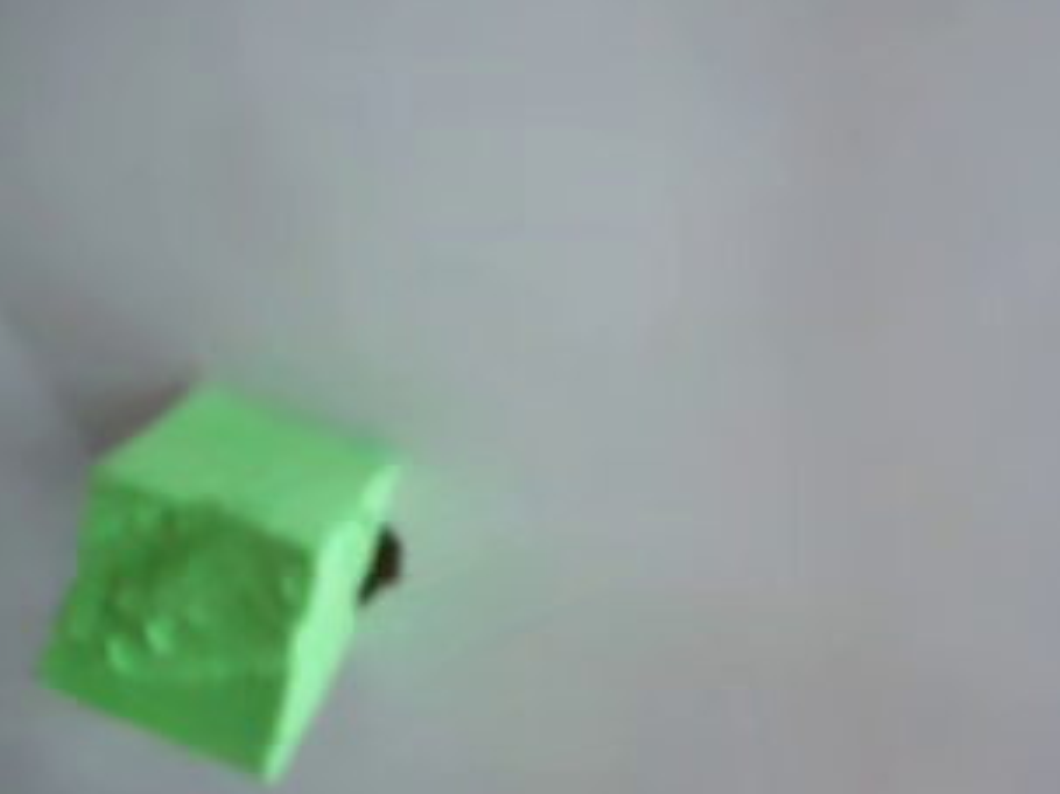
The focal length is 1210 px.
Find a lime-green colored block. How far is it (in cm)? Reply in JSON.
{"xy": [229, 529], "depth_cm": 14.1}
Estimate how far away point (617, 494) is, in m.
0.161
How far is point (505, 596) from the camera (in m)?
0.169
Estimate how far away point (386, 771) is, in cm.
18.1
